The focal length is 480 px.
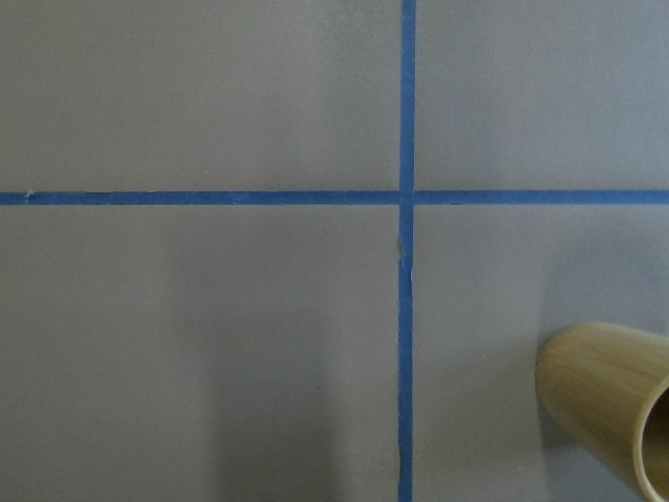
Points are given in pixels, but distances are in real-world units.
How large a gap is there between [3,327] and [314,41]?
12.61 inches

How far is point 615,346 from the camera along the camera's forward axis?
27.2 centimetres

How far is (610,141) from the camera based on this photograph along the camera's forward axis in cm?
34.2

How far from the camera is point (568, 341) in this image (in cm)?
31.9

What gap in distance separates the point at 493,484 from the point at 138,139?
36.2cm

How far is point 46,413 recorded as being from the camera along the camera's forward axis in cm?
36.6

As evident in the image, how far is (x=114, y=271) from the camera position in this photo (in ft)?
1.19

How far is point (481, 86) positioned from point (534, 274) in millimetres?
140

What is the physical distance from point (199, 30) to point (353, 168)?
0.16m

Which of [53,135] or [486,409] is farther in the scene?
[53,135]

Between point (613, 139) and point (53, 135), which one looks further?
point (53, 135)

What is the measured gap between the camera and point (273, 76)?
0.36 meters

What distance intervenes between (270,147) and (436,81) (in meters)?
0.13

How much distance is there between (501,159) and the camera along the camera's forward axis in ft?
1.14

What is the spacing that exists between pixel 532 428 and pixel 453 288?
0.11 meters

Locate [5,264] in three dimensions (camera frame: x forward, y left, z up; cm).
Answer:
(36.9, 25.3, -1.1)

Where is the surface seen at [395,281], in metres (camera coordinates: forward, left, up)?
(0.350, -0.043, -0.023)

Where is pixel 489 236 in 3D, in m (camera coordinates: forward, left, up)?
(0.346, -0.110, 0.009)

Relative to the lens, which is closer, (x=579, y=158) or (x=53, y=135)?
(x=579, y=158)

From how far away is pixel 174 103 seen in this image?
36.2 cm

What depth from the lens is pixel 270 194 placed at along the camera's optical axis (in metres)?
0.36
